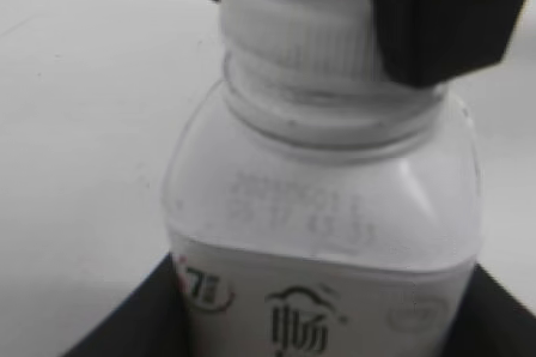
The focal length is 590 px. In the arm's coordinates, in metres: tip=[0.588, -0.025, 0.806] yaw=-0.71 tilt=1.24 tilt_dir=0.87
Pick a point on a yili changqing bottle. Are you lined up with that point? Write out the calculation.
Yili changqing bottle: at (321, 248)
Where the gripper would land if lowered vertically: (316, 293)
Gap right in the picture ≈ 0.002 m
Gap up in the picture ≈ -0.014 m (as if seen from straight overhead; perspective puts the point's pixel above the landing spot)
Picture right, in the arm's axes = (cos(yaw), sin(yaw)) = (cos(-0.71), sin(-0.71)) = (0.758, -0.652)
Picture up, in the arm's axes = (-sin(yaw), cos(yaw)) = (0.652, 0.758)
Move = gap right · picture right + gap up · picture up = 0.002 · (0.758, -0.652) + (-0.014) · (0.652, 0.758) = (-0.008, -0.012) m
Target = tip + move = (0.588, -0.025) + (-0.008, -0.012) = (0.580, -0.037) m
Length of the move = √((-0.008)² + (-0.012)²) = 0.014 m
Lined up (within 0.02 m)? 0.014 < 0.02, so yes
